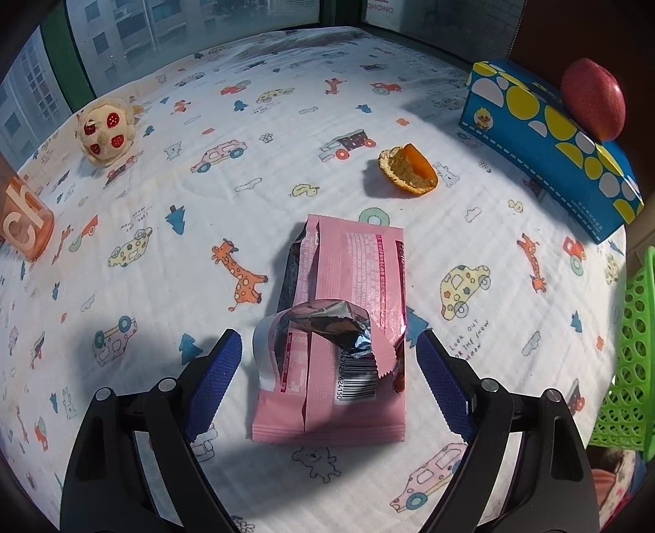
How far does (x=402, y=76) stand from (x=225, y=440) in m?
0.445

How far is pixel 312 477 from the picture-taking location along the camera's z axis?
0.097 meters

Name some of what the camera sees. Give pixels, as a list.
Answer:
- torn pink snack wrapper (348, 295)

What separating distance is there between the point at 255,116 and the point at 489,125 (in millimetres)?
248

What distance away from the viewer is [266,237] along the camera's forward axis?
0.159 meters

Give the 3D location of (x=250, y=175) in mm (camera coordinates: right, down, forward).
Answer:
(-63, -71, 184)

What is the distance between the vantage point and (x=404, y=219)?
0.546 feet

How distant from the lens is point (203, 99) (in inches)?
10.00

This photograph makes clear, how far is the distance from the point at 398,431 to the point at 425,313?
2.72 inches

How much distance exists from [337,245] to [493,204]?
14.7cm

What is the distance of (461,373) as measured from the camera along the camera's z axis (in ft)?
0.251

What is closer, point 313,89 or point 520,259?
point 520,259

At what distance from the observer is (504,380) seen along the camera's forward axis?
0.116m

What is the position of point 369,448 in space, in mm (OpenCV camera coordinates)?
(20, 95, 105)

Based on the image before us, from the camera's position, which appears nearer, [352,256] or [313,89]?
[352,256]

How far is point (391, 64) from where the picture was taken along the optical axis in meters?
0.307

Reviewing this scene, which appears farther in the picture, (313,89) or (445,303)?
(313,89)

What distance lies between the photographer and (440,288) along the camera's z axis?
0.473 ft
